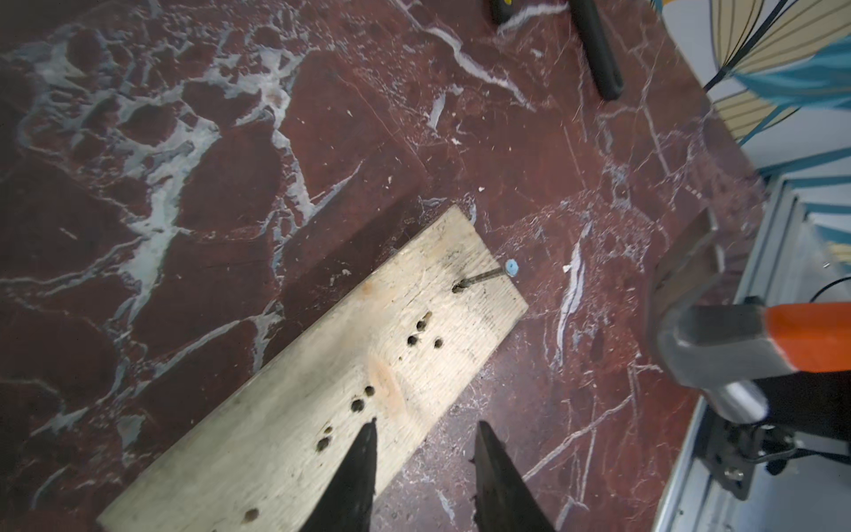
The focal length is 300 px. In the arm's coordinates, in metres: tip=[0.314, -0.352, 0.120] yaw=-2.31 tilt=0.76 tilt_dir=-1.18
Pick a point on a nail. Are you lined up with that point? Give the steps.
Nail: at (489, 275)
Where the gripper would land, going straight down: (379, 395)
Gap right in the picture ~ 0.064 m
Gap up in the picture ~ 0.060 m
Picture right, in the arm's axes = (cos(yaw), sin(yaw)) = (cos(-2.31), sin(-2.31)) = (-0.674, -0.739)
Picture up, in the arm's axes = (-sin(yaw), cos(yaw)) = (0.739, -0.674)
Move = gap right * picture right + gap up * picture up = 0.064 * (-0.674, -0.739) + 0.060 * (0.739, -0.674) = (0.001, -0.088) m
Goal = tip + move = (0.314, -0.352) + (0.001, -0.088) = (0.315, -0.440) m
Length of the move = sqrt(0.001**2 + (-0.088)**2) = 0.088 m
Lined up (within 0.02 m)? 0.088 >= 0.02, so no
